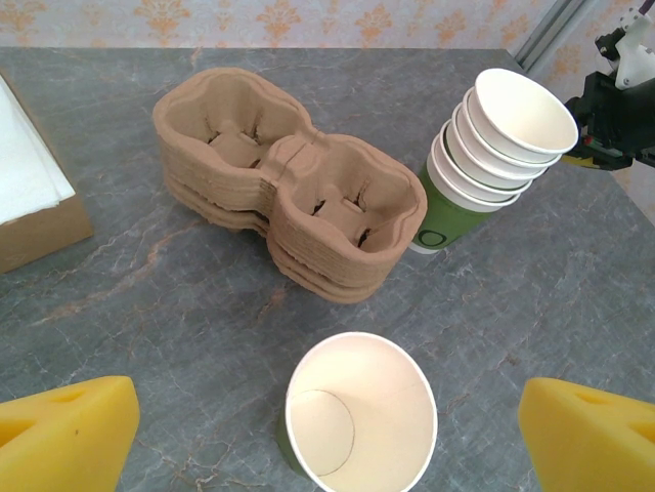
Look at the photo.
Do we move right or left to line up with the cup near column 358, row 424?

right

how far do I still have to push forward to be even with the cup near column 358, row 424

14.6 cm

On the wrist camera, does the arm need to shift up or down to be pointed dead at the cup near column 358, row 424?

down

